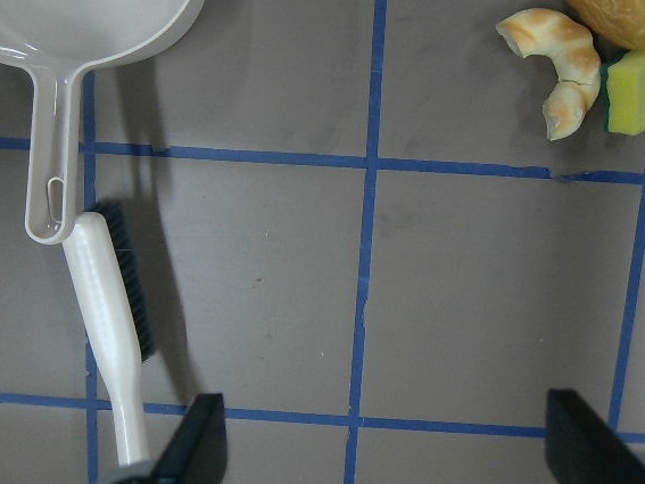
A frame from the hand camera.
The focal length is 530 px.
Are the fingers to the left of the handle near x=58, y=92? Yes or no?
no

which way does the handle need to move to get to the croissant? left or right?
right

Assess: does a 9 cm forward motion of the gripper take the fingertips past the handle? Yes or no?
no

